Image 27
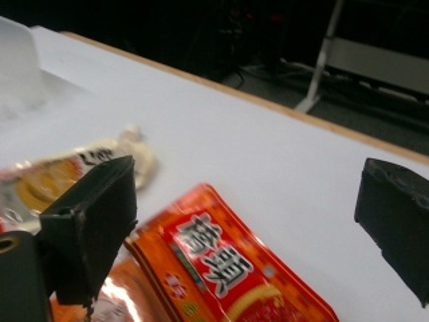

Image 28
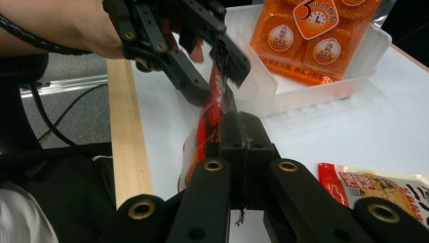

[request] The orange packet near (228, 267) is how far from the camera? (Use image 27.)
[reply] 21.4 cm
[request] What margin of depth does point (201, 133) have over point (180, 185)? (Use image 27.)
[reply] 7.2 cm
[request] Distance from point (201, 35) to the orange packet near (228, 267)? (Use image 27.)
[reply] 150.6 cm
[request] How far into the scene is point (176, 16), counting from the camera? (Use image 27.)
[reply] 147.4 cm
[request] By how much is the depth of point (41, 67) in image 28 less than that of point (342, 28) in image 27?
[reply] 120.2 cm
